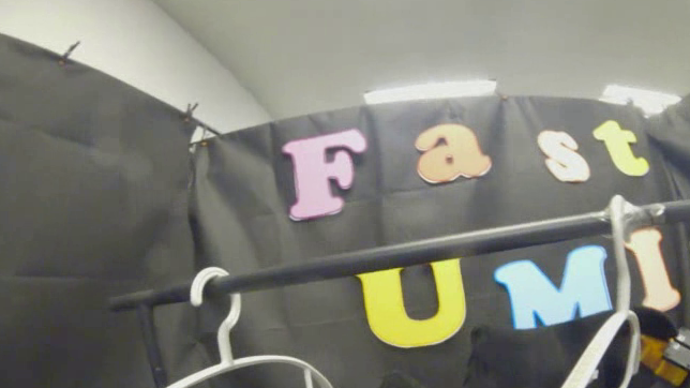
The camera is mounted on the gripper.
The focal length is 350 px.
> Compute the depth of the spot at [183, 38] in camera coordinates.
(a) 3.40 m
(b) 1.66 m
(b)
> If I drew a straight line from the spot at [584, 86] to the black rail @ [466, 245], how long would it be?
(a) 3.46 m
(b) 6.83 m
(a)
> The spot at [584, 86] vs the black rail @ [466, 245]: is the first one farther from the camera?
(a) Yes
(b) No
(a)
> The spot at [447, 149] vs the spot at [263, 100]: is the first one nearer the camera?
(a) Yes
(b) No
(a)
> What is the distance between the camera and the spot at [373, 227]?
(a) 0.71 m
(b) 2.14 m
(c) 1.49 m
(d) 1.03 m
(d)
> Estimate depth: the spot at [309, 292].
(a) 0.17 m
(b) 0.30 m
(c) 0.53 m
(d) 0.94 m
(d)
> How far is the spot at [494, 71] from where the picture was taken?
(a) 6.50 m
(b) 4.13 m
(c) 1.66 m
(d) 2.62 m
(d)
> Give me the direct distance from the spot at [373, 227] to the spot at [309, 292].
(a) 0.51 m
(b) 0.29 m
(b)
